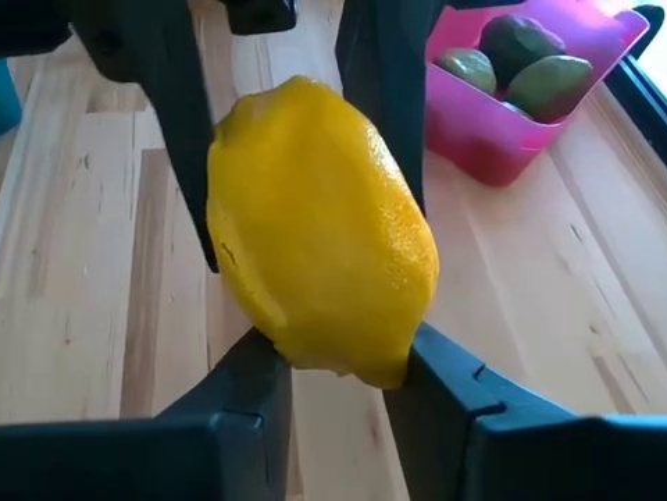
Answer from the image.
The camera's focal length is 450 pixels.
- To look directly at the pink basket at column 480, row 134, should a person sharing the camera's viewpoint turn left or right?
- Right.
- Pulling the pink basket at column 480, row 134 toward the side edge of the photo it's farthest from: left or right?
- Left.
